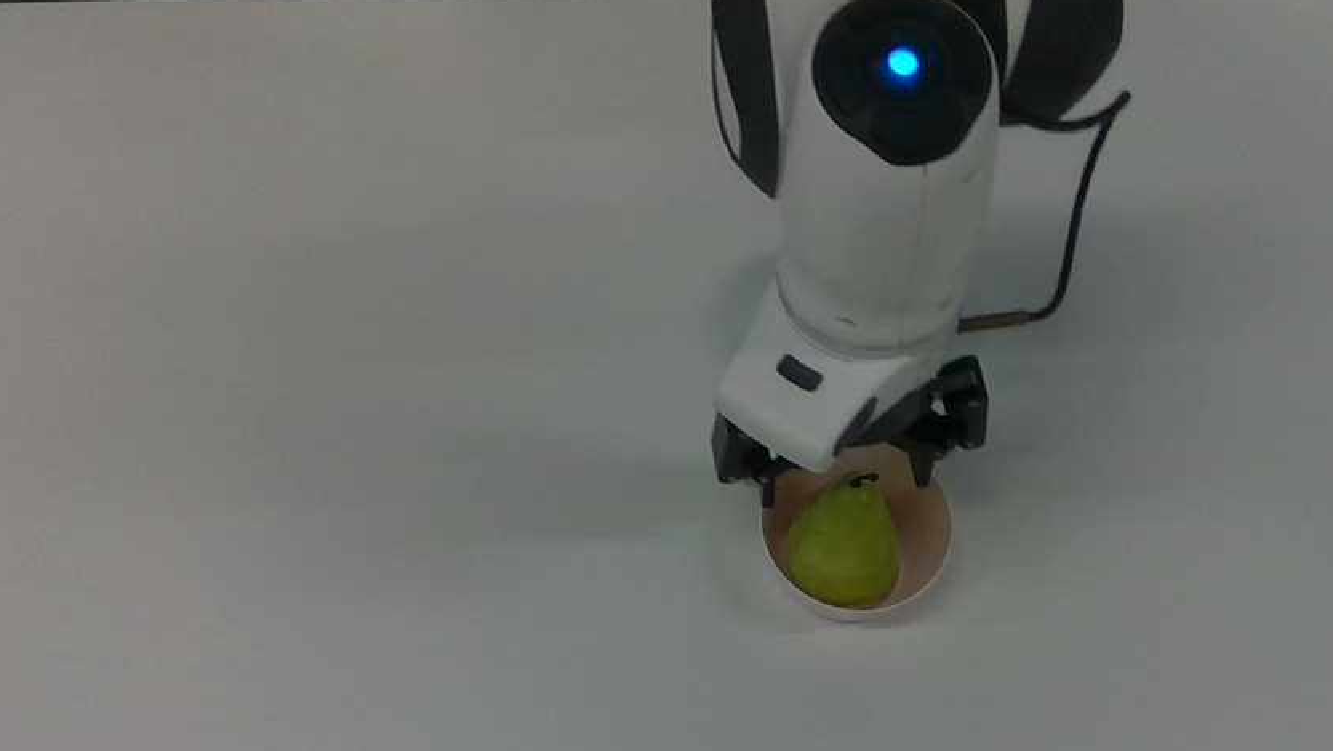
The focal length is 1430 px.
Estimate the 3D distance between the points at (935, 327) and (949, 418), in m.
0.177
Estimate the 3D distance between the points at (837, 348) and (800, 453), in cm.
5.0
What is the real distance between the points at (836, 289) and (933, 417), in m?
0.223
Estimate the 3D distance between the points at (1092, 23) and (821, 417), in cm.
20.3
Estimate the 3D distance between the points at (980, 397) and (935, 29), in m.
0.256
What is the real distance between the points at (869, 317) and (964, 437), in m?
0.195
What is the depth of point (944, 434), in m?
0.802
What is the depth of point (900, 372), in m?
0.643
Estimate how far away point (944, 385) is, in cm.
75.9
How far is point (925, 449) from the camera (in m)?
0.798
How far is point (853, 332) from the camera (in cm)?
62.5
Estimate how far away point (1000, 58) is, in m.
0.609
